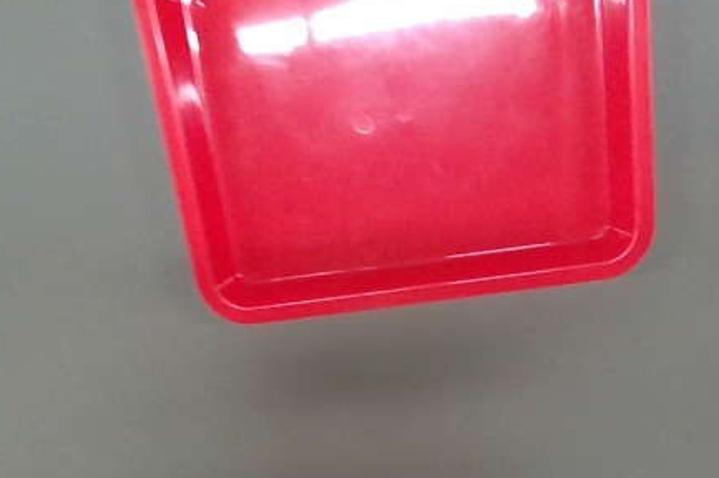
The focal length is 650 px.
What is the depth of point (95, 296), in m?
0.50
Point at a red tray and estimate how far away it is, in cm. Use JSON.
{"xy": [404, 82], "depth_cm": 45.2}
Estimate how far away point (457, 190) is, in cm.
47.3
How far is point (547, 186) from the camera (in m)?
0.47
